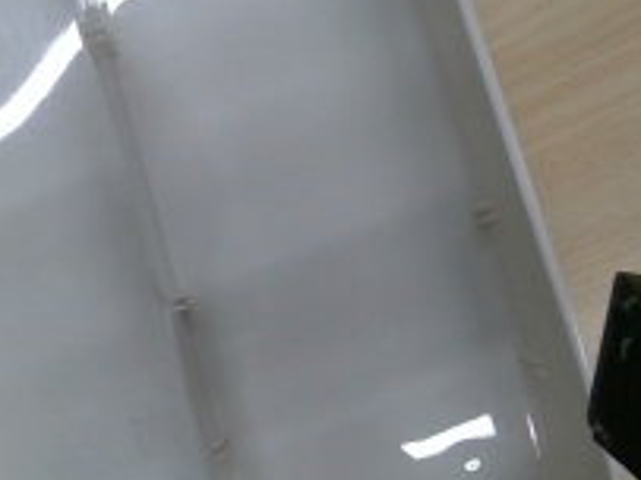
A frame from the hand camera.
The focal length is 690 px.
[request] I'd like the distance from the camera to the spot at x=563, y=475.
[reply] Maybe 181 mm.
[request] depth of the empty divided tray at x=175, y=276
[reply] It's roughly 182 mm from the lens.
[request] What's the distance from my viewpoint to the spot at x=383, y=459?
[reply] Somewhere near 180 mm.
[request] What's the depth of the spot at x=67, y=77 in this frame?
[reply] Roughly 185 mm from the viewpoint.
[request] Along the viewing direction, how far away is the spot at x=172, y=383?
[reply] I'd estimate 180 mm.
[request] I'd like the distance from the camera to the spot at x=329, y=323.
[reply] I'd say 182 mm.
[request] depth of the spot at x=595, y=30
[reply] Around 188 mm.
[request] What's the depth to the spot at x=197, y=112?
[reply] Maybe 185 mm.
